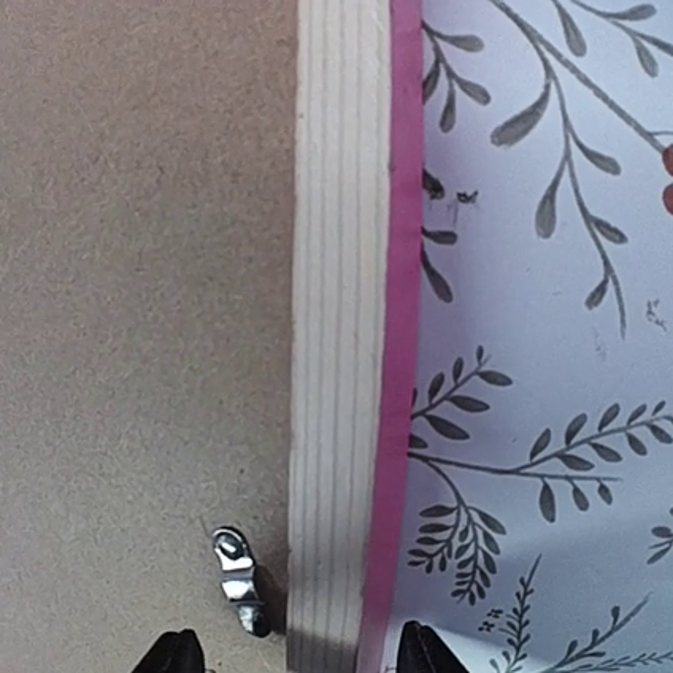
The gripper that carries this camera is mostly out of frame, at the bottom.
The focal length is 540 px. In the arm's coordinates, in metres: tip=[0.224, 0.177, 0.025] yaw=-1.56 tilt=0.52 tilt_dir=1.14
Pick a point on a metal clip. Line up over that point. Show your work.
Metal clip: at (230, 546)
Spot straight below the gripper: (307, 639)
Error right in the image ≈ -0.022 m
Error up in the image ≈ 0.012 m
Image right, in the arm's axes = (cos(yaw), sin(yaw)) = (cos(-1.56), sin(-1.56)) = (0.011, -1.000)
Image up, in the arm's axes = (-sin(yaw), cos(yaw)) = (1.000, 0.011)
Move = error right × image right + error up × image up = -0.022 × (0.011, -1.000) + 0.012 × (1.000, 0.011) = (0.012, 0.022) m
New position = tip + move = (0.224, 0.177) + (0.012, 0.022) = (0.236, 0.199) m
Distance to move = √(0.012² + 0.022²) = 0.025 m
Lined up already (within 0.02 m)? 0.025 ≥ 0.02, so no
